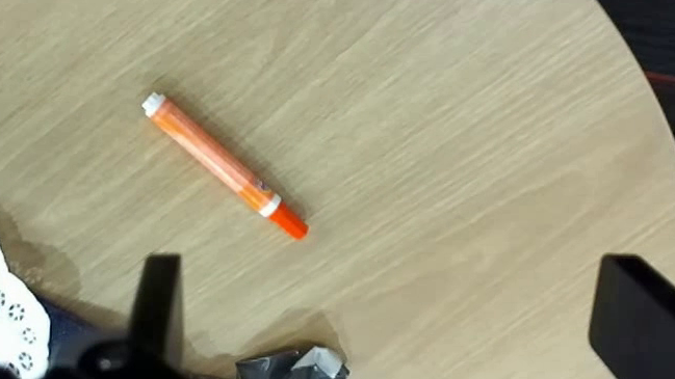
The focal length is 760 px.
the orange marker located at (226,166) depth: 46.4 centimetres
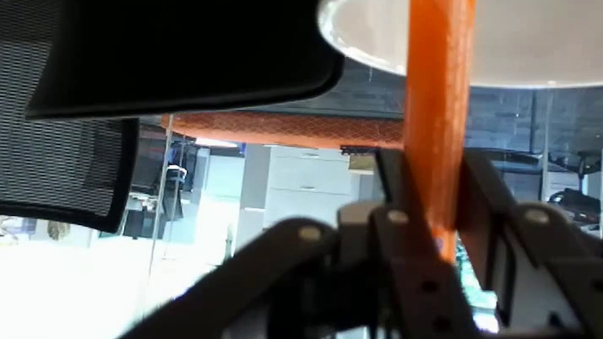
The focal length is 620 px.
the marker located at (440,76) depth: 14.2 centimetres
